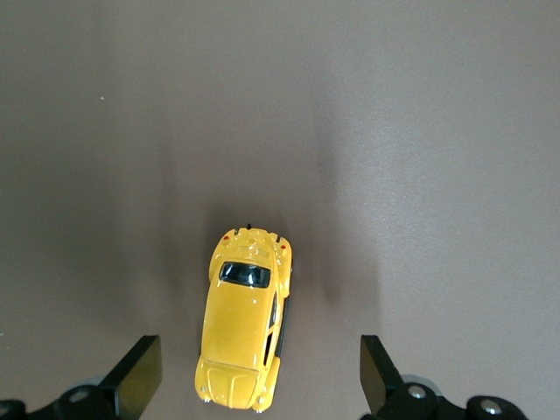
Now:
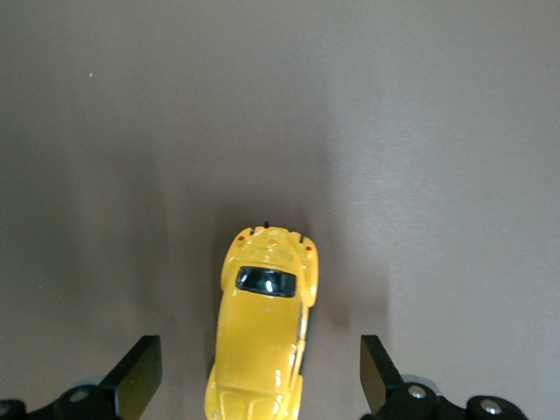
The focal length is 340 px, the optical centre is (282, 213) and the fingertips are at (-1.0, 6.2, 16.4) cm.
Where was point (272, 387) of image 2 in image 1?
[250, 365]
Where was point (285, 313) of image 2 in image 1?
[261, 302]
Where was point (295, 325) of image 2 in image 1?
[269, 312]
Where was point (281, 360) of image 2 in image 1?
[257, 342]
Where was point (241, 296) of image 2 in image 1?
[223, 286]
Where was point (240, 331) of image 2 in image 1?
[223, 317]
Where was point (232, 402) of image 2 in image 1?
[217, 377]
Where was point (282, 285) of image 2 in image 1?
[260, 278]
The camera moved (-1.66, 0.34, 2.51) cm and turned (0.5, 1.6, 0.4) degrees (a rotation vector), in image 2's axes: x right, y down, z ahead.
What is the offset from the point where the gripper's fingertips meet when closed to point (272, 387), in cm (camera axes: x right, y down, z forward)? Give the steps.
In image 1: (250, 365)
Lens distortion: small
Corrected for the turn = (250, 365) rotated by (-0.5, -1.6, -0.4) degrees = (241, 369)
Parallax in x = 241 - 272 = -31 px
Pixels from centre = 241 - 282 = -41 px
Depth = (focal length * move right - pixels from centre * move ahead) / parallax = (340 * (-1.66) - (-41) * 2.51) / (-31) = (-564.4 - (-102.91)) / (-31) = -461.49 / (-31) = 14.9 cm
Right of the camera = (x - centre x) * depth / focal length = (272 - 282) * 14.9 / 340 = -0.4 cm
Down from the camera = (y - centre y) * depth / focal length = (387 - 213) * 14.9 / 340 = 7.6 cm
Offset = (right, down, depth) - fingertips = (-0.4, 7.6, 14.9) - (-1.0, 6.2, 16.4) = (0.6, 1.4, -1.5) cm
Between the fingers? maybe
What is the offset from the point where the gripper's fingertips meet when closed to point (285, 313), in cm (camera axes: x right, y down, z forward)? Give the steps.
In image 1: (261, 302)
Lens distortion: small
Corrected for the turn = (261, 302) rotated by (-0.5, -1.6, -0.4) degrees = (252, 306)
Parallax in x = 252 - 285 = -33 px
Pixels from centre = 252 - 282 = -30 px
Depth = (focal length * move right - pixels from centre * move ahead) / parallax = (340 * (-1.66) - (-30) * 2.51) / (-33) = (-564.4 - (-75.3)) / (-33) = -489.1 / (-33) = 14.8 cm
Right of the camera = (x - centre x) * depth / focal length = (285 - 282) * 14.8 / 340 = 0.1 cm
Down from the camera = (y - centre y) * depth / focal length = (313 - 213) * 14.8 / 340 = 4.4 cm
Offset = (right, down, depth) - fingertips = (0.1, 4.4, 14.8) - (-1.0, 6.2, 16.4) = (1.1, -1.8, -1.6) cm
Between the fingers? no
